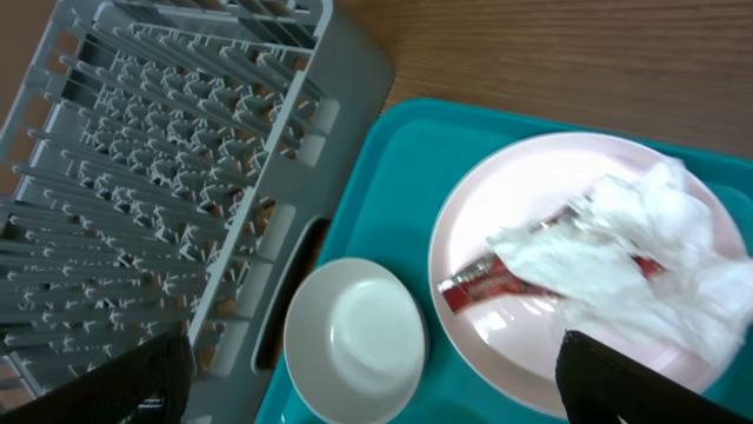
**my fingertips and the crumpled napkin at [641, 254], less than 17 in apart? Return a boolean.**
True

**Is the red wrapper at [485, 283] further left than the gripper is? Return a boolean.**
False

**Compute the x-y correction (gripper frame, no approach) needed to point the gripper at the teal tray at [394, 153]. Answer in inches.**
To center the teal tray at [394, 153] on the tool axis, the gripper moves 0.7 in to the right and 1.1 in down.

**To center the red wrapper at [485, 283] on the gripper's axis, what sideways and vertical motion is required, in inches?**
The in-plane displacement from the gripper axis to the red wrapper at [485, 283] amounts to 3.0 in to the right and 3.2 in down.

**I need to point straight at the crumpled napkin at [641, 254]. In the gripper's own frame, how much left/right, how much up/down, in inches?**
In the tool frame, pointing the fingers straight at the crumpled napkin at [641, 254] calls for a shift of 6.3 in to the right and 1.9 in down.

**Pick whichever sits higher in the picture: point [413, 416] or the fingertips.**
The fingertips are higher in the picture.

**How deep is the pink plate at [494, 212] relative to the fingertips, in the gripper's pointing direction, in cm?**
Measured along the approach axis, the fingertips are short of the pink plate at [494, 212] by 19.4 cm.

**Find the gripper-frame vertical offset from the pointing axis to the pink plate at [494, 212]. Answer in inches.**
The up/down offset of the pink plate at [494, 212] from the tool axis, in the gripper's frame, is 2.0 in down.

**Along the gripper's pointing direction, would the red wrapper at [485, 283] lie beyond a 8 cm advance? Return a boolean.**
True

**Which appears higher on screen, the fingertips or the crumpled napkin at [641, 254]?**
The crumpled napkin at [641, 254] is higher in the 2D image.

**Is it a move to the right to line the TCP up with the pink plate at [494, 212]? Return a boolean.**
True

